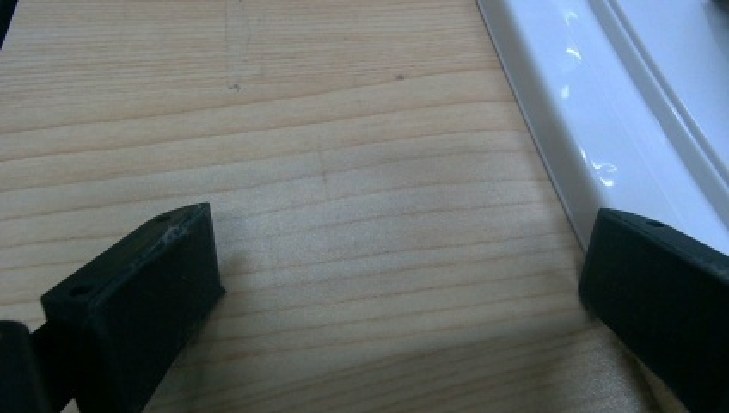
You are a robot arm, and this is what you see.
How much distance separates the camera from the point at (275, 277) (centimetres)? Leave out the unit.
9.8
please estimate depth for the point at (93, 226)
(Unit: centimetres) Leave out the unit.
10.3
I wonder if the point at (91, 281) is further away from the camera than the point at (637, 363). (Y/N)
N
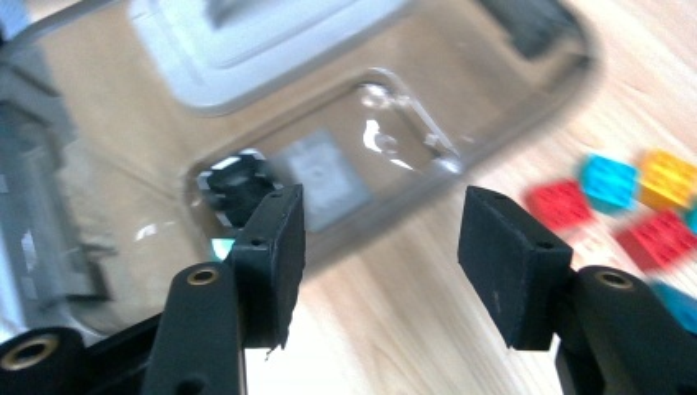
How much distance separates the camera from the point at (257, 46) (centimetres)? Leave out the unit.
30.6
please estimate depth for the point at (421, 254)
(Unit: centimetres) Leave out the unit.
24.9
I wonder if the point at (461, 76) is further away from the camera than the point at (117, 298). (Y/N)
Y
